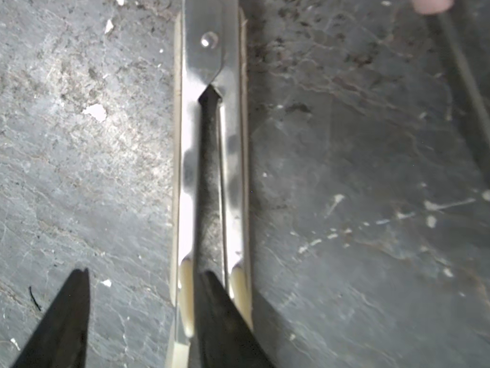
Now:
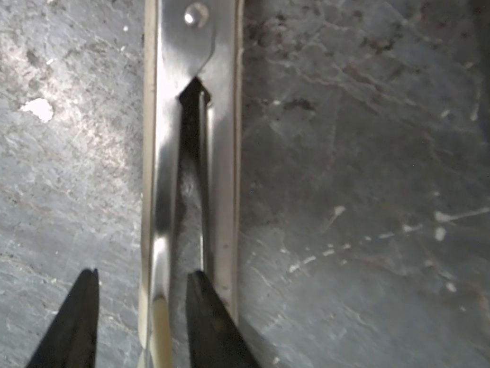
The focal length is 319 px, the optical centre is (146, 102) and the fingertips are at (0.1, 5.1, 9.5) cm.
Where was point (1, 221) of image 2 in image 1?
[64, 201]
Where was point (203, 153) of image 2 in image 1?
[219, 147]
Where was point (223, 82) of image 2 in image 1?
[231, 89]
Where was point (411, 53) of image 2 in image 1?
[387, 66]
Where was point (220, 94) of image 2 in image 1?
[229, 98]
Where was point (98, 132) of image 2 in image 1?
[140, 130]
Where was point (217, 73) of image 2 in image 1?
[226, 81]
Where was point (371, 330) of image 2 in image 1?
[377, 311]
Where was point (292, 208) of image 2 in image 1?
[298, 195]
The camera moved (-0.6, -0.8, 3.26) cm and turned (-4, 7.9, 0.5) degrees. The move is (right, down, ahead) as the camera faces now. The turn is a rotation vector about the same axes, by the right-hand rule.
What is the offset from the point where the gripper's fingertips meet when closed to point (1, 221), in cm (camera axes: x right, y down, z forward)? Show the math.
Same point in image 1: (64, 201)
Lens distortion: small
Corrected for the turn = (64, 201) rotated by (4, -7.9, -0.5) degrees = (18, 182)
Disparity in y = 182 − 221 = -39 px
Pixels from centre = 182 − 102 = 80 px
Depth = (focal length × move down − pixels from centre × move ahead) ÷ disparity = (319 × (-0.8) − 80 × 3.26) ÷ (-39) = (-255.2 − 260.8) ÷ (-39) = -516 ÷ (-39) = 13.2 cm
Right of the camera ≈ -6.0 cm
Down from the camera ≈ 4.6 cm
Offset = (right, down, depth) − fingertips = (-6.0, 4.6, 13.2) − (0.1, 5.1, 9.5) = (-6.1, -0.5, 3.7) cm
Would closing now pinch that exact spot? no
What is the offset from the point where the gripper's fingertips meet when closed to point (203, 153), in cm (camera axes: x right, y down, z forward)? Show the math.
Same point in image 1: (219, 147)
Lens distortion: small
Corrected for the turn = (219, 147) rotated by (4, -7.9, -0.5) degrees = (174, 123)
Disparity in y = 123 − 153 = -30 px
Pixels from centre = 123 − 102 = 21 px
Depth = (focal length × move down − pixels from centre × move ahead) ÷ disparity = (319 × (-0.8) − 21 × 3.26) ÷ (-30) = (-255.2 − 68.46) ÷ (-30) = -323.66 ÷ (-30) = 10.8 cm
Right of the camera = (x − centre x) × depth ÷ focal length = (203 − 146) × 10.8 ÷ 319 = 1.9 cm
Down from the camera = (y − centre y) × depth ÷ focal length = (153 − 102) × 10.8 ÷ 319 = 1.7 cm
Offset = (right, down, depth) − fingertips = (1.9, 1.7, 10.8) − (0.1, 5.1, 9.5) = (1.8, -3.4, 1.3) cm
Would closing now pinch that exact spot? no
